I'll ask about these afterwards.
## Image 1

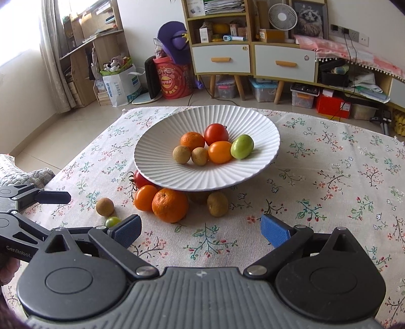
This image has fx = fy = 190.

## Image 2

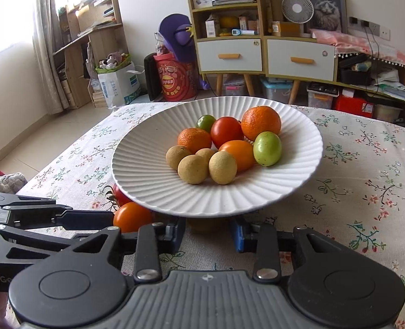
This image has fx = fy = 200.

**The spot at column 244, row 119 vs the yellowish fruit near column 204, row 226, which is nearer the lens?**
the yellowish fruit near column 204, row 226

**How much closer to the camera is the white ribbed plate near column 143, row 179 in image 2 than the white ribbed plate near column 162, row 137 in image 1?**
0.131 meters

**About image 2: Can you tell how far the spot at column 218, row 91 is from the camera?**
1.200 meters

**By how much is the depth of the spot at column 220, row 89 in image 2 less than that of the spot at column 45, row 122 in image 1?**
0.428 meters

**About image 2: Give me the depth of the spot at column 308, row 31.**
0.850 meters

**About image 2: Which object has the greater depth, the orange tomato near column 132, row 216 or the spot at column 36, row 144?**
the spot at column 36, row 144

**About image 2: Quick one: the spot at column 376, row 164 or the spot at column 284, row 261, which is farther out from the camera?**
the spot at column 376, row 164

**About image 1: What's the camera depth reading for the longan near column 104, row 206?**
0.229 meters

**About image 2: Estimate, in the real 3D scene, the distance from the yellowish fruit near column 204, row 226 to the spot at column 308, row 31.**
1.218 meters

